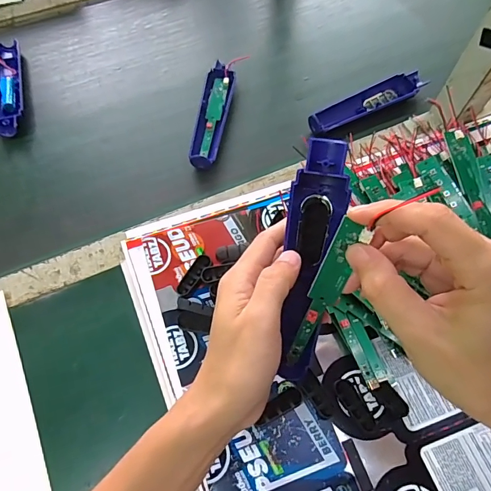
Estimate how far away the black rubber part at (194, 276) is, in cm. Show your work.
Endpoints: (208, 256), (181, 296)
Real size ≈ 4.8 cm
Size in the image = √((208 − 181)² + (296 − 256)²) = 48 px
Focal length ≈ 400 px
Distance = focal length × real size / size in the image = 400 × 4.8 / 48 = 40.0 cm
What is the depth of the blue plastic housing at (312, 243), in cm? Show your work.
Endpoints: (330, 139), (283, 378)
Real size ≈ 17.3 cm
Size in the image = √((330 − 283)² + (378 − 139)²) = 244 px
Distance = focal length × real size / size in the image = 400 × 17.3 / 244 = 28.4 cm
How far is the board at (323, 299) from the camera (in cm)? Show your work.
Endpoints: (359, 224), (289, 364)
Real size ≈ 10.6 cm
Size in the image = √((359 − 289)² + (364 − 224)²) = 157 px
Distance = focal length × real size / size in the image = 400 × 10.6 / 157 = 27.0 cm
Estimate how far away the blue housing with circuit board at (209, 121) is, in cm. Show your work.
Endpoints: (225, 65), (200, 170)
Real size ≈ 13.9 cm
Size in the image = √((225 − 200)² + (170 − 65)²) = 108 px
Distance = focal length × real size / size in the image = 400 × 13.9 / 108 = 51.5 cm
